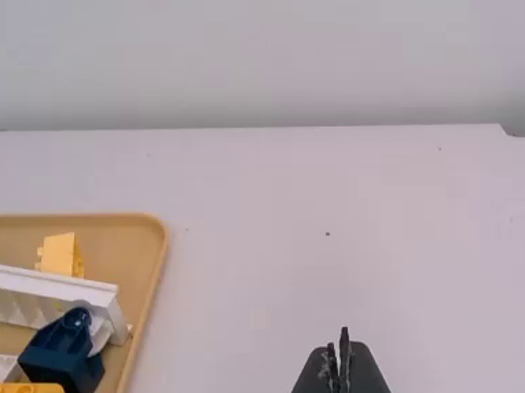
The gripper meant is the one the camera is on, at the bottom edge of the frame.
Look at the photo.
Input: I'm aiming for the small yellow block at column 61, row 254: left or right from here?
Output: Left
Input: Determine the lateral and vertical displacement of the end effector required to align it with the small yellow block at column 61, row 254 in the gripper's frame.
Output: Left: 17.5 centimeters / down: 12.5 centimeters
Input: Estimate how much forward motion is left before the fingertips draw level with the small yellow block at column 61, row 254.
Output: 22.4 centimeters
